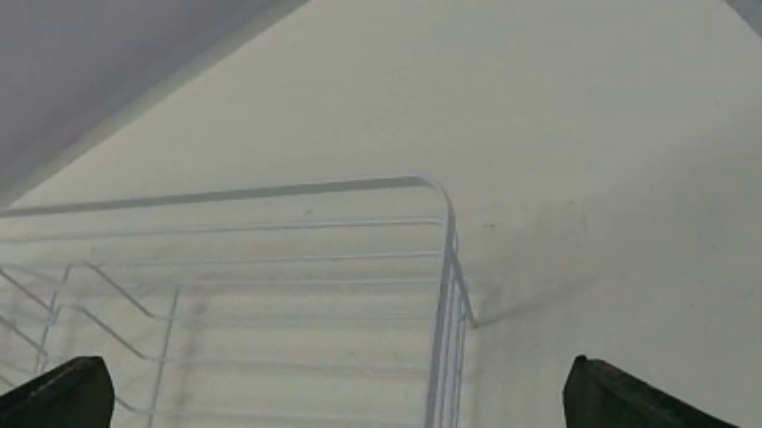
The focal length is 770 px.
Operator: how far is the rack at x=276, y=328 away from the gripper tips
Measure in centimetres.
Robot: 32.8 cm.
